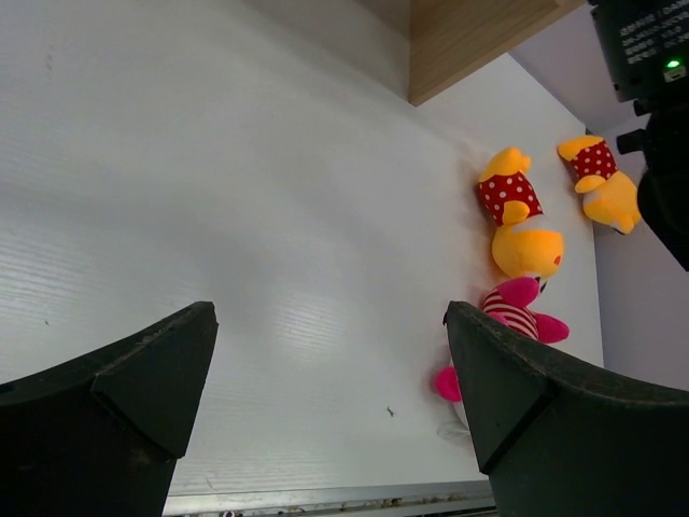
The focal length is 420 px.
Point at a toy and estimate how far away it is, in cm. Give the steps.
Location: (608, 191)
Opposite edges: (582, 136), (624, 233)
Span in pixels = sqrt((624 - 582)^2 + (233 - 136)^2) = 106 px
Actual span: about 19.7 cm
Depth = focal length * actual span / span in pixels = 420 * 19.7 / 106 = 78.1 cm
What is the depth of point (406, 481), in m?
0.437
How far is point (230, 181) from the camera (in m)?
0.373
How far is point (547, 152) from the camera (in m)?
0.776
